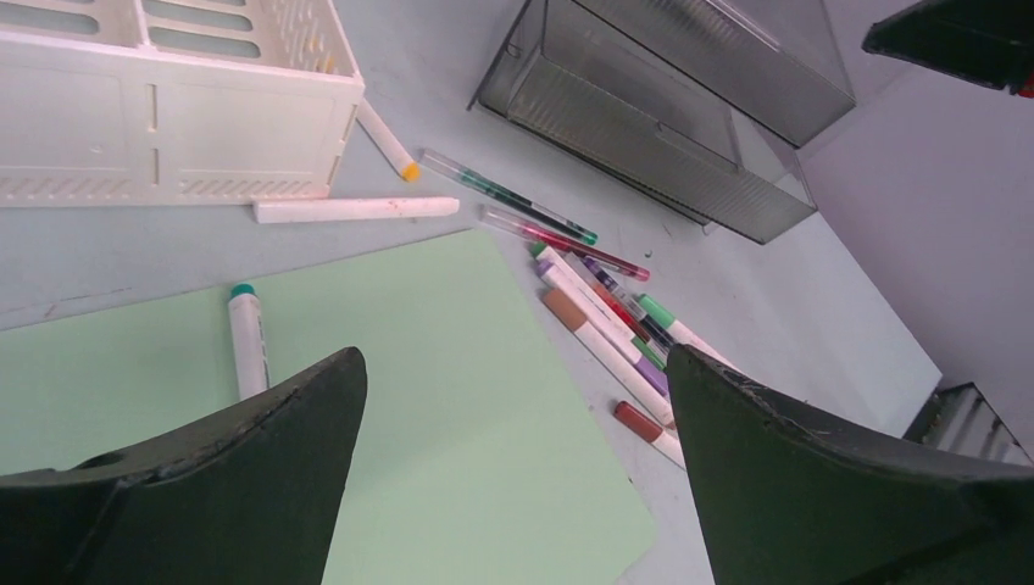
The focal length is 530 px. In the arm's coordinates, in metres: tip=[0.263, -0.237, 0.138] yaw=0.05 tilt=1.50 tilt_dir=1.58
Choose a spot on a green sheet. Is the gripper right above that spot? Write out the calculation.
Green sheet: pixel (493, 499)
Spot straight below the gripper: (382, 473)
Offset right in the picture: about 0.058 m
Offset up in the picture: about -0.004 m
Picture right, in the arm's axes = (cos(yaw), sin(yaw)) = (cos(0.05), sin(0.05)) = (0.999, 0.050)
Picture up, in the arm's axes = (-sin(yaw), cos(yaw)) = (-0.050, 0.999)
Move = offset right * picture right + offset up * picture up = 0.058 * (0.999, 0.050) + (-0.004) * (-0.050, 0.999) = (0.058, -0.001) m
Target = tip + move = (0.263, -0.237) + (0.058, -0.001) = (0.321, -0.238) m
Distance to move = sqrt(0.058^2 + (-0.001)^2) = 0.058 m
Lined up (within 0.02 m)? 0.058 >= 0.02, so no
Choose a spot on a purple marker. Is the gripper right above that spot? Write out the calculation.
Purple marker: pixel (550, 274)
Spot straight below the gripper: (382, 473)
Offset right in the picture: about 0.090 m
Offset up in the picture: about 0.141 m
Picture right, in the arm's axes = (cos(yaw), sin(yaw)) = (cos(0.05), sin(0.05)) = (0.999, 0.050)
Picture up, in the arm's axes = (-sin(yaw), cos(yaw)) = (-0.050, 0.999)
Move = offset right * picture right + offset up * picture up = 0.090 * (0.999, 0.050) + 0.141 * (-0.050, 0.999) = (0.083, 0.145) m
Target = tip + move = (0.263, -0.237) + (0.083, 0.145) = (0.346, -0.092) m
Distance to move = sqrt(0.083^2 + 0.145^2) = 0.167 m
Lined up (within 0.02 m)? 0.167 >= 0.02, so no
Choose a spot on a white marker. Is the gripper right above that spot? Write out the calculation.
White marker: pixel (310, 210)
Spot straight below the gripper: (382, 473)
Offset right in the picture: about -0.062 m
Offset up in the picture: about 0.130 m
Picture right, in the arm's axes = (cos(yaw), sin(yaw)) = (cos(0.05), sin(0.05)) = (0.999, 0.050)
Picture up, in the arm's axes = (-sin(yaw), cos(yaw)) = (-0.050, 0.999)
Move = offset right * picture right + offset up * picture up = -0.062 * (0.999, 0.050) + 0.130 * (-0.050, 0.999) = (-0.068, 0.127) m
Target = tip + move = (0.263, -0.237) + (-0.068, 0.127) = (0.195, -0.110) m
Distance to move = sqrt((-0.068)^2 + 0.127^2) = 0.144 m
Lined up (within 0.02 m)? 0.144 >= 0.02, so no
